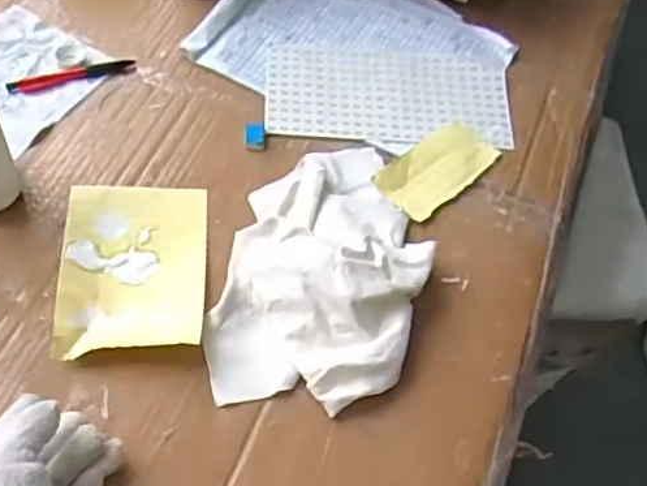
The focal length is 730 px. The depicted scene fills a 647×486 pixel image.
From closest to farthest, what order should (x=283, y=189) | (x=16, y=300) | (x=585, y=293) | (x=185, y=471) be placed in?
1. (x=185, y=471)
2. (x=16, y=300)
3. (x=283, y=189)
4. (x=585, y=293)

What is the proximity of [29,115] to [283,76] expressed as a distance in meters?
0.261

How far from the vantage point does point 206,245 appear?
25.07 inches

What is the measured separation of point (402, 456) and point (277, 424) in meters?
0.098

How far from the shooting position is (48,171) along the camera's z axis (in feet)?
2.168

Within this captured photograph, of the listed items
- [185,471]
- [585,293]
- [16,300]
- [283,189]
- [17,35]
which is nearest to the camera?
[185,471]

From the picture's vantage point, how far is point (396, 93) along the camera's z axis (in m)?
0.793

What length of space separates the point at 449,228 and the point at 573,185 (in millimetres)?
163

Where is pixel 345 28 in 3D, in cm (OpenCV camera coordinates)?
(1.8, -23.0, 83.8)

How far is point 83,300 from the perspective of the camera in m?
0.590

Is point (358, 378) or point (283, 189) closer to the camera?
point (358, 378)

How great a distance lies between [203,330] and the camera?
0.586 metres

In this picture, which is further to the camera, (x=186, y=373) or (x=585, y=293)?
(x=585, y=293)

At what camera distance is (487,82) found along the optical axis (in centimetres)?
81.5

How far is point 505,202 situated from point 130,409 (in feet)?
1.320

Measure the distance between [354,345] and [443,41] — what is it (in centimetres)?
41.0

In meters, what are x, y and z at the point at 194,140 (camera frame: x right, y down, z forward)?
(-0.128, -0.098, 0.711)

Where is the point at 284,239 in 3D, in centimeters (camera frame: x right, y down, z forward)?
(-3.5, -0.1, 61.3)

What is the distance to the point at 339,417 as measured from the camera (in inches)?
22.21

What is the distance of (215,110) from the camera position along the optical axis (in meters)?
0.736

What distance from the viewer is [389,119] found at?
76.9cm

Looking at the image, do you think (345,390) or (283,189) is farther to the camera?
(283,189)

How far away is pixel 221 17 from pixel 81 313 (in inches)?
14.90
